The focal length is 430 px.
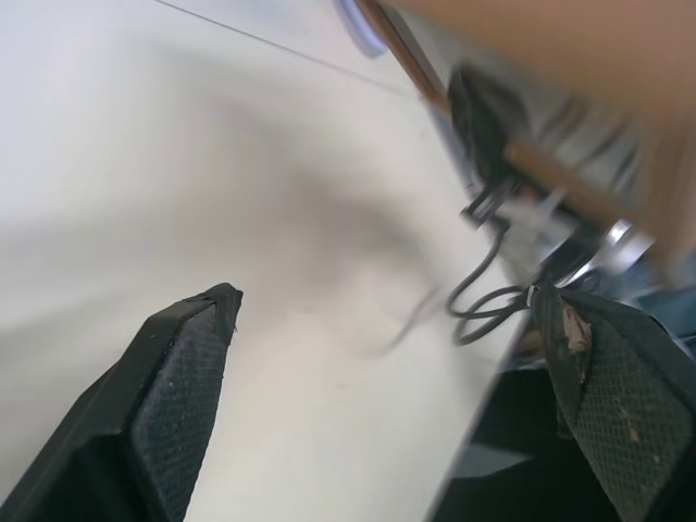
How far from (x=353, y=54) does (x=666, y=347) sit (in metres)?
0.53

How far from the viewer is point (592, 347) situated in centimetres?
7.7

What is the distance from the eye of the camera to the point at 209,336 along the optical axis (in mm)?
85

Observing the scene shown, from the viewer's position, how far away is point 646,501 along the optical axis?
0.07m

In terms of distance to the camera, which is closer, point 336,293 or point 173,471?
point 173,471

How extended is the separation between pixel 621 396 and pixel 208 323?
0.07 m

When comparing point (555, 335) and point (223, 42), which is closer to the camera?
point (555, 335)

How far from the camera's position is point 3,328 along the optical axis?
141 mm

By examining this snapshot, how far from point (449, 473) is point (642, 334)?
11.82 inches

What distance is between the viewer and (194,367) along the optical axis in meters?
0.08

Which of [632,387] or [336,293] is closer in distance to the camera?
[632,387]

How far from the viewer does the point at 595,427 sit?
0.07 metres

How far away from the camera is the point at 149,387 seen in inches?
2.45

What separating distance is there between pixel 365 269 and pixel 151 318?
269 millimetres

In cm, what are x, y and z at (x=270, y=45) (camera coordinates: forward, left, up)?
(36.9, 6.7, 18.9)

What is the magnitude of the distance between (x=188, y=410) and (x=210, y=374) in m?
0.01

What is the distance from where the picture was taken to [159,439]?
6.3cm

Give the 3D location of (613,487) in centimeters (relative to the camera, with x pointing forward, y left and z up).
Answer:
(7.0, -4.4, -3.7)

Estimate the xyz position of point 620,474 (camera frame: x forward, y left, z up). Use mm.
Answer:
(69, -44, -35)

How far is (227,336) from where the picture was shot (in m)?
0.10
